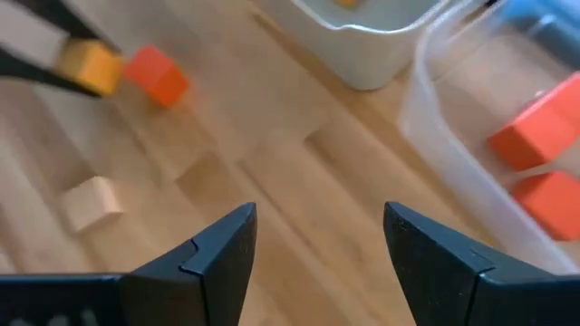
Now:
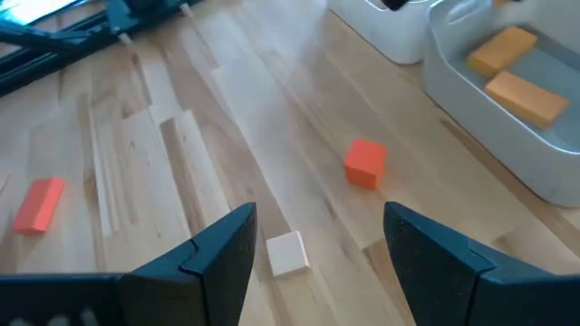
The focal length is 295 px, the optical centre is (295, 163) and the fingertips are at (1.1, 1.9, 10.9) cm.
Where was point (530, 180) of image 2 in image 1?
[335, 69]
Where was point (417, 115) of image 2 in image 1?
[225, 12]
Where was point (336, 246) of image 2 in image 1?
[148, 182]
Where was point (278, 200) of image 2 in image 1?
[77, 143]
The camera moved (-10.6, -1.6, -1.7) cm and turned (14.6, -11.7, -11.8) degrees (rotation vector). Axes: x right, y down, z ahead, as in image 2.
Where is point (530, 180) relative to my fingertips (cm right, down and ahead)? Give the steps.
In image 1: (335, 69)
Lens distortion: small
Corrected for the turn = (335, 69) rotated by (-14.6, 11.7, 11.8) degrees = (407, 160)
Disparity in x = 407 - 530 = -123 px
Pixels from centre = 407 - 295 = 112 px
Depth = (focal length * move right - pixels from centre * move ahead) / disparity = (295 * (-10.6) - 112 * (-1.7)) / (-123) = (-3127 - (-190.4)) / (-123) = -2936.6 / (-123) = 23.9 cm
Right of the camera ≈ 19.3 cm
Down from the camera ≈ 1.4 cm
From the fingertips = (right, down, depth) - fingertips = (19.3, 1.4, 23.9) - (1.1, 1.9, 10.9) = (18.2, -0.5, 13.0) cm
Between the fingers? no
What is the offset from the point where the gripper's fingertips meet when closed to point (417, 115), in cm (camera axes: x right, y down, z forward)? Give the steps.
In image 1: (225, 12)
Lens distortion: small
Corrected for the turn = (225, 12) rotated by (-14.6, 11.7, 11.8) degrees = (311, 95)
Disparity in x = 311 - 417 = -106 px
Pixels from centre = 311 - 295 = 16 px
Depth = (focal length * move right - pixels from centre * move ahead) / disparity = (295 * (-10.6) - 16 * (-1.7)) / (-106) = (-3127 - (-27.2)) / (-106) = -3099.8 / (-106) = 29.2 cm
Right of the camera = (x - centre x) * depth / focal length = (417 - 295) * 29.2 / 295 = 12.1 cm
Down from the camera = (y - centre y) * depth / focal length = (115 - 163) * 29.2 / 295 = -4.8 cm
From the fingertips = (right, down, depth) - fingertips = (12.1, -4.8, 29.2) - (1.1, 1.9, 10.9) = (11.0, -6.7, 18.3) cm
Between the fingers? no
